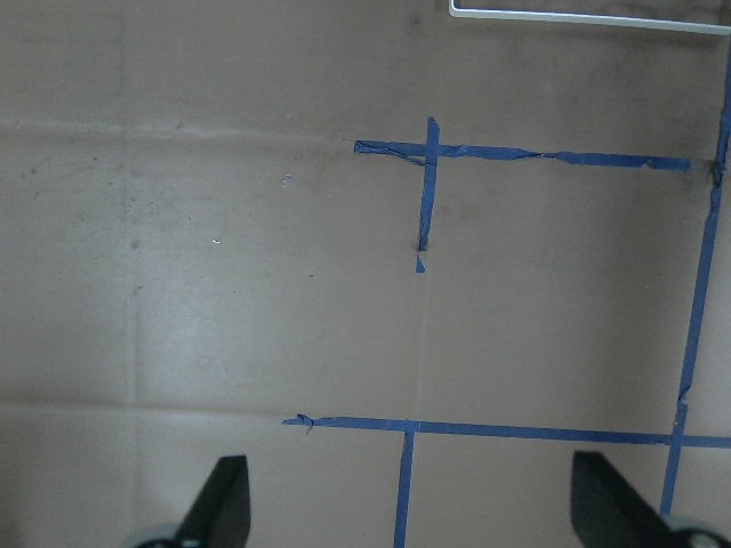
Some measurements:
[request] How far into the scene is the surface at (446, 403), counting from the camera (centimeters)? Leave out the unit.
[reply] 47.0
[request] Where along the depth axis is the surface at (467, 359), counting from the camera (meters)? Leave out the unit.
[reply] 0.464
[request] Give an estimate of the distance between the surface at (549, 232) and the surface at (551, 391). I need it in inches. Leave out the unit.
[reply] 5.5
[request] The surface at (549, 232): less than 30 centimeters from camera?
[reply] no
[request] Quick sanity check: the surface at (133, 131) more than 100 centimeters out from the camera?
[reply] no
